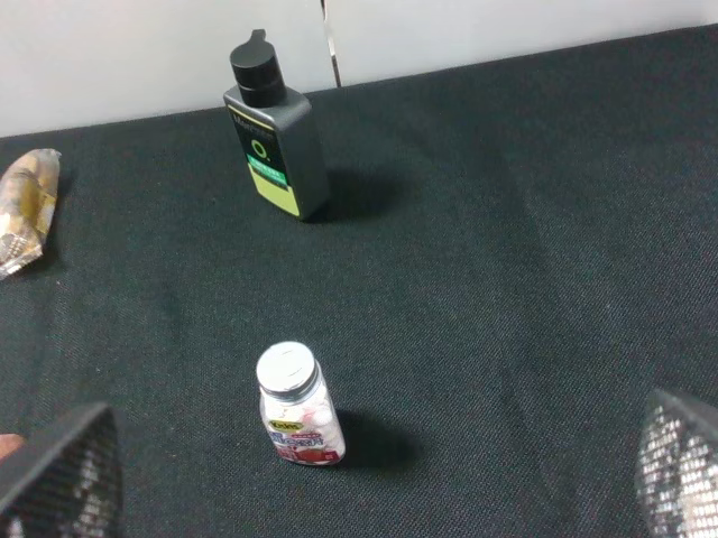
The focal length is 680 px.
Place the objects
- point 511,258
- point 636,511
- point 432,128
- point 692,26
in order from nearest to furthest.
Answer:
point 636,511 → point 511,258 → point 432,128 → point 692,26

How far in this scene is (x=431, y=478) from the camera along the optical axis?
39.5 cm

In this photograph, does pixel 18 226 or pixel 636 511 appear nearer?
pixel 636 511

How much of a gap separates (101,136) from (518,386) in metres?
0.456

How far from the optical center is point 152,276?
525 millimetres

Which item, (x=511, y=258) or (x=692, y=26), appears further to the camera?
(x=692, y=26)

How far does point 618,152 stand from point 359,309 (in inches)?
9.97

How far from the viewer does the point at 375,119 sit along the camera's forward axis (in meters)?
0.622

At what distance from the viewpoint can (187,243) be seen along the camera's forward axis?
0.544 meters

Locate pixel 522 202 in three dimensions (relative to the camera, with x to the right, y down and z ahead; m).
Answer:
(0.124, -0.052, 0.531)

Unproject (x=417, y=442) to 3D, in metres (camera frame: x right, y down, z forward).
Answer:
(0.034, 0.103, 0.411)

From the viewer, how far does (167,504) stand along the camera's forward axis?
403mm

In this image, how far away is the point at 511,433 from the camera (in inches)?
16.04

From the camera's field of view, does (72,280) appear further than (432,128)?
No

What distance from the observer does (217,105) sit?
68.4cm

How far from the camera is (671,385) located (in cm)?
41.7

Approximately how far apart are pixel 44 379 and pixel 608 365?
37.4 centimetres

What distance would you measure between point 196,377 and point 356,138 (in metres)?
0.262

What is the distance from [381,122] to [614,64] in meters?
0.222

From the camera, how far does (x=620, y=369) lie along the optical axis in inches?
16.81

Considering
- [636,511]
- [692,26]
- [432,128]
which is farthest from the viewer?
[692,26]

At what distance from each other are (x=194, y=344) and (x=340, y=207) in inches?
6.30

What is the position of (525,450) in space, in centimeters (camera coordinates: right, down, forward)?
(9.5, 10.5, 40.0)
